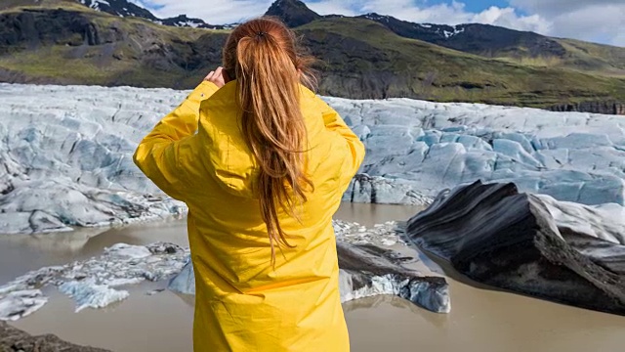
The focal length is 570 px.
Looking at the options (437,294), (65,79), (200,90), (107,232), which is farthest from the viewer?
(65,79)

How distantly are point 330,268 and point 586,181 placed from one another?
10259 mm

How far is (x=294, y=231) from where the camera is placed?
1.57m

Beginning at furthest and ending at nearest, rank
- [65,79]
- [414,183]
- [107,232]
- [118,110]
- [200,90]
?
[65,79] → [118,110] → [414,183] → [107,232] → [200,90]

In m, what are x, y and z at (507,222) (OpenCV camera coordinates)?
(2.22, 0.53, 6.53)

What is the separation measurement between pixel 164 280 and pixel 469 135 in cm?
1143

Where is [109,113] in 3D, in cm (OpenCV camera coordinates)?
(-601, -184, 1702)

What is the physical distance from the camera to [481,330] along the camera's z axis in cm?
484

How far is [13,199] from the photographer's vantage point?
31.1ft

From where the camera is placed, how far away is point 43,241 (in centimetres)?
831

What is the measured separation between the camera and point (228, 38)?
65.3 inches

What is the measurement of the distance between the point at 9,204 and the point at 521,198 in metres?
7.87

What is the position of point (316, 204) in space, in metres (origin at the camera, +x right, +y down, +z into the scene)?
(0.01, 0.08, 1.58)

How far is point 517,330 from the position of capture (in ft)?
16.0

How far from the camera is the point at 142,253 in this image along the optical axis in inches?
286

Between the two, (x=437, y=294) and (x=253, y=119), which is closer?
(x=253, y=119)

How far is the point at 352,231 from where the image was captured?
9.17 meters

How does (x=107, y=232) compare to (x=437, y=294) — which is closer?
(x=437, y=294)

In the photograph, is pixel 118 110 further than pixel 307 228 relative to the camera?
Yes

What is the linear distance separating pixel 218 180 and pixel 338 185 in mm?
352

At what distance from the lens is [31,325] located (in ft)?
15.8

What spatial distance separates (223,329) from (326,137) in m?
0.60

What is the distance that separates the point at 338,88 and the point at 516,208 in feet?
244
